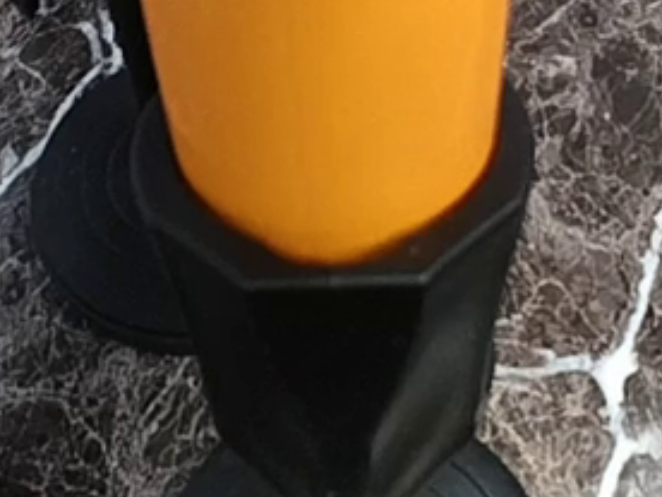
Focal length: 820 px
**Check which of pixel column 536, row 450 and pixel column 351, row 445 is farther from the camera. Use a full sentence.**
Out of pixel column 536, row 450 and pixel column 351, row 445, the one further from the camera is pixel column 536, row 450.

**pixel column 516, row 6 further than 0.2 meters from cam
Yes or no?**
yes

**Please give distance of pixel column 80, row 368 from pixel column 591, row 85. Report lengths in metres. Use a full sentence.**
Between pixel column 80, row 368 and pixel column 591, row 85, the distance is 0.215 meters.

